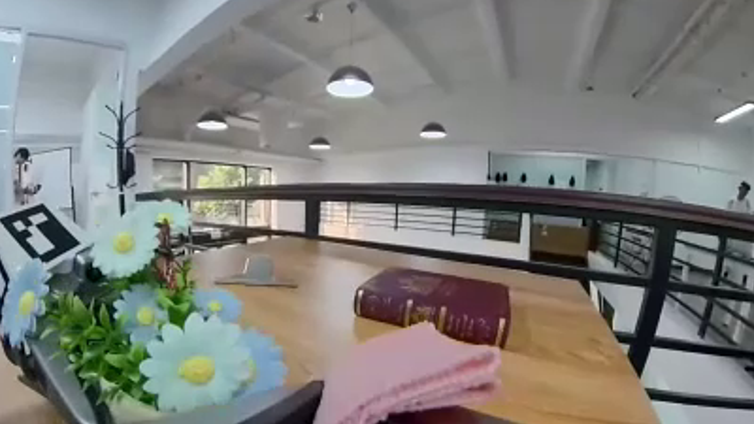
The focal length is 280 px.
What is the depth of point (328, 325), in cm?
40.6
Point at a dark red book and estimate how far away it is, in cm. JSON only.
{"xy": [434, 302], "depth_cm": 38.3}
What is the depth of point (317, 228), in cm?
125.2
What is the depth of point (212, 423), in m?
0.068
